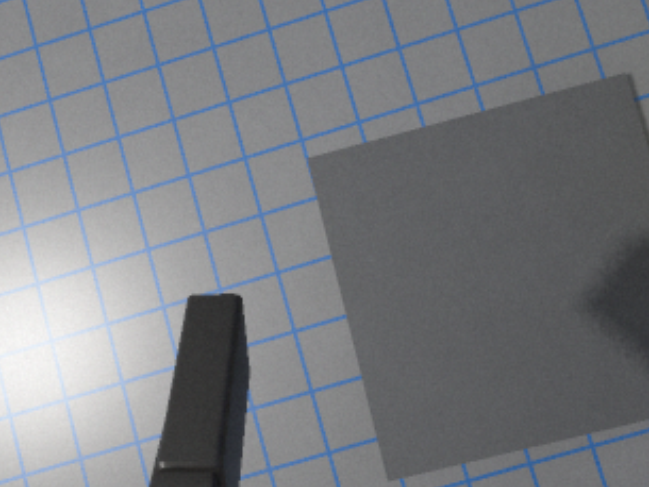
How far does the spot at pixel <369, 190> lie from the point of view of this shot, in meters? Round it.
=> 0.24 meters
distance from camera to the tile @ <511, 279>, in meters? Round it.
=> 0.23 meters
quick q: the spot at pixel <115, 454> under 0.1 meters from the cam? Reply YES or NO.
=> NO
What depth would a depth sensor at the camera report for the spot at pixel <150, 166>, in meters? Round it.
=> 0.25 meters
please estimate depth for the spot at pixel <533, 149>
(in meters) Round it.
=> 0.23 meters
